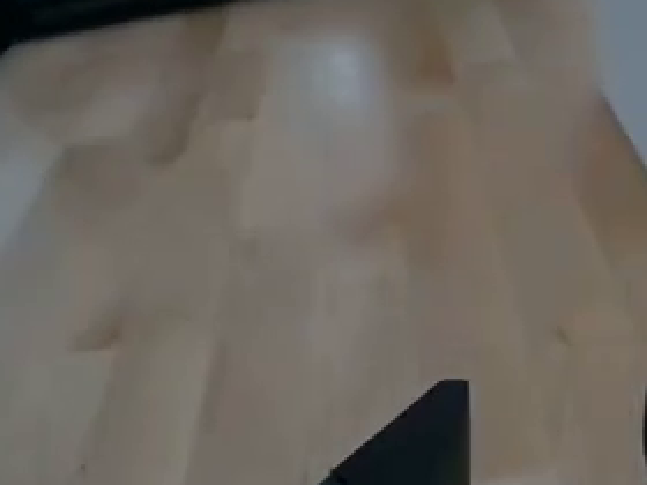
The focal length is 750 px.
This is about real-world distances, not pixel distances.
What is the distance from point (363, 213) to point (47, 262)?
17.0 cm

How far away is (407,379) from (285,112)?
26.8cm

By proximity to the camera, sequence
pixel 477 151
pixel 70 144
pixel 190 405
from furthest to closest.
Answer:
pixel 70 144, pixel 477 151, pixel 190 405

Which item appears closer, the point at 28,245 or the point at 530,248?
the point at 530,248

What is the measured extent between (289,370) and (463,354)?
0.072m

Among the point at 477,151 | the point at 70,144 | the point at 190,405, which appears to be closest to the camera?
the point at 190,405

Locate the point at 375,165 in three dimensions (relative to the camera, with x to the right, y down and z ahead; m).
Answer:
(0.031, -0.044, 0.432)

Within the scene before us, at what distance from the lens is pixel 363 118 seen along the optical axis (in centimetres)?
48.0

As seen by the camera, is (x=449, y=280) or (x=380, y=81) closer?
(x=449, y=280)

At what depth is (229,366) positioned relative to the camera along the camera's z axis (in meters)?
0.329

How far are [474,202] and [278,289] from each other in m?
0.107

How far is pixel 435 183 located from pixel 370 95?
0.125m

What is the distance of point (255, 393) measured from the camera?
31.2cm

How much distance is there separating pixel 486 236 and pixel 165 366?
6.09 inches

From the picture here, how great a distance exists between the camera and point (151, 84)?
1.982ft

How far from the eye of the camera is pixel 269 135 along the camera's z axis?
493mm

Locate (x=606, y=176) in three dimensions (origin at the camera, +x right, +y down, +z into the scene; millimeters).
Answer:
(144, -34, 366)

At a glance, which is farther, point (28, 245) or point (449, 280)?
point (28, 245)

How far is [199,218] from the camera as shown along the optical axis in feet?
1.419

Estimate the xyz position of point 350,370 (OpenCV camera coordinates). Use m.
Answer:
(0.012, 0.052, 0.307)

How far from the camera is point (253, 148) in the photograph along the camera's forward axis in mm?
483

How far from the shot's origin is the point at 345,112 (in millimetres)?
495

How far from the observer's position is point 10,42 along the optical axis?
771 millimetres
